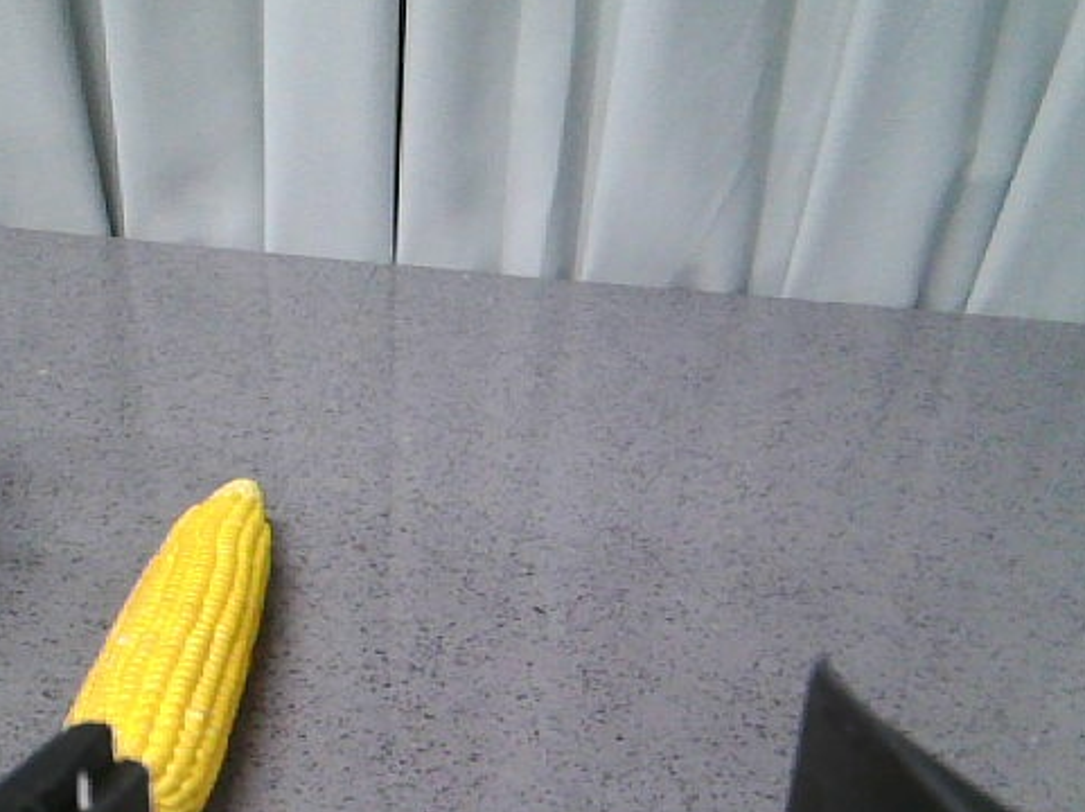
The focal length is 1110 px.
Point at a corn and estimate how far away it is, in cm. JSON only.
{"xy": [165, 677], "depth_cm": 35.6}
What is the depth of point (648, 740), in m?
0.41
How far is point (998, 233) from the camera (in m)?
0.73
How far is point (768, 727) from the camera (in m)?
0.42
